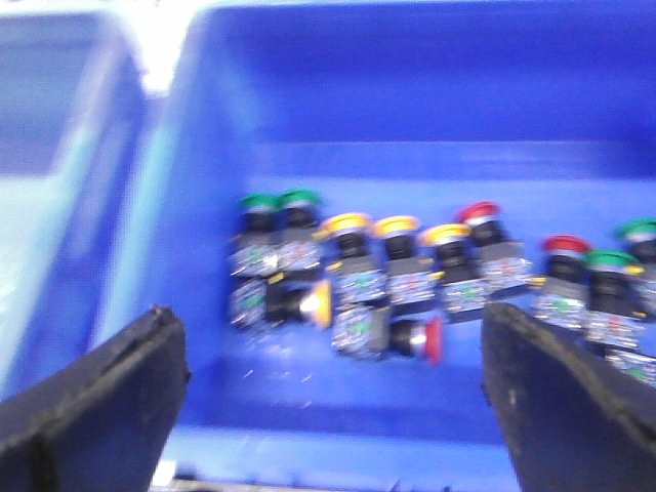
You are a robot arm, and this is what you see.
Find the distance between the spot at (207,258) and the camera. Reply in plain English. 14.3 in from the camera.
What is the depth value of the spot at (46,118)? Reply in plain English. It's about 19.4 in away.
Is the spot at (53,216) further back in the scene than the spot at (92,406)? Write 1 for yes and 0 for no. 1
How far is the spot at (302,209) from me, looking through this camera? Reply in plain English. The camera is 16.9 in from the spot at (302,209).
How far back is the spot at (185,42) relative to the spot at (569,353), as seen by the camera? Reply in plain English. Close to 10.7 in.
